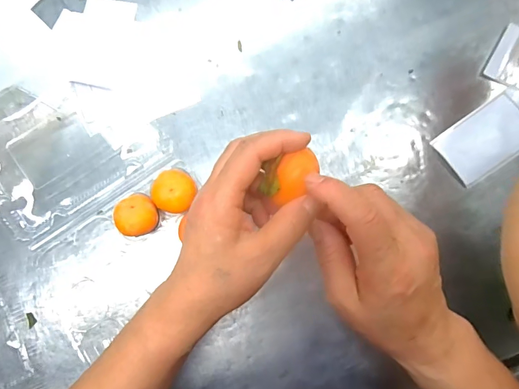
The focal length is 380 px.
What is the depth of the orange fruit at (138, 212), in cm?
44.8
